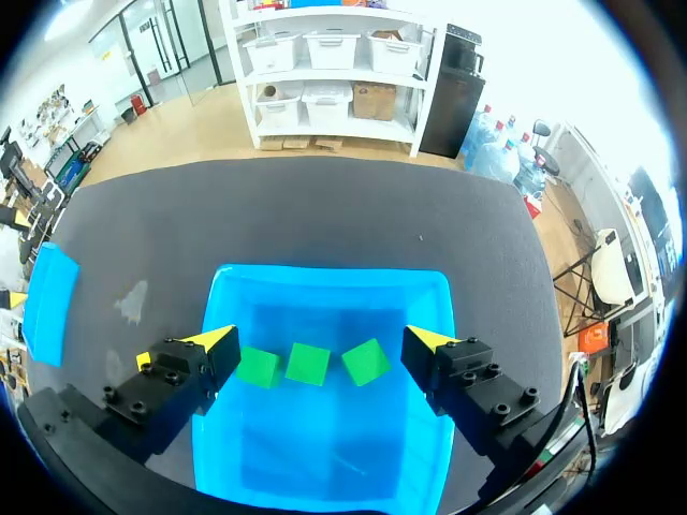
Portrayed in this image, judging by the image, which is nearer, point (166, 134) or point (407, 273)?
point (407, 273)

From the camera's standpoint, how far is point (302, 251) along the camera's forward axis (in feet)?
0.794

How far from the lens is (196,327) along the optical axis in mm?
201

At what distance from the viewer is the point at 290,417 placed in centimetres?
15.6

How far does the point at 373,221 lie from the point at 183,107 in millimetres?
3196

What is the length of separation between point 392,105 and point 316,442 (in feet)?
5.145

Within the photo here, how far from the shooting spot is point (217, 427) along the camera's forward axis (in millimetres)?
115

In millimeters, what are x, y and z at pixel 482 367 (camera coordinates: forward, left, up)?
(68, -62, -48)

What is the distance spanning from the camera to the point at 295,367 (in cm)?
15.3

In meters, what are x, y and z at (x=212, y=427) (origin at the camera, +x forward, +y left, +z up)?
(0.108, 0.085, -0.127)

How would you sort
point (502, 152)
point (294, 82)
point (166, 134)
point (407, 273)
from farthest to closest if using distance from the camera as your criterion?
point (166, 134) → point (294, 82) → point (502, 152) → point (407, 273)

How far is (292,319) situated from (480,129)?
1.520 m

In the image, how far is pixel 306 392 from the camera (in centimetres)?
16.9

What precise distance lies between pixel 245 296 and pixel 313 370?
0.088 m

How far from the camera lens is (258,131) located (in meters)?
1.312

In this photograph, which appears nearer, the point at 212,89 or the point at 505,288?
the point at 505,288

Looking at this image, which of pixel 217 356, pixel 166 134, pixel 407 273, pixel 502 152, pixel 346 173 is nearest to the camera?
pixel 217 356

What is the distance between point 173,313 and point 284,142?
1.441 metres

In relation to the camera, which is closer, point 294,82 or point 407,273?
point 407,273

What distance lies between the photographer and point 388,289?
153mm

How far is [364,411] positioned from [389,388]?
0.030 metres

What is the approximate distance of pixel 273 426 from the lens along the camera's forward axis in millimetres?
151

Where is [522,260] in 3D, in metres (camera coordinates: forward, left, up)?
(0.228, -0.262, -0.013)
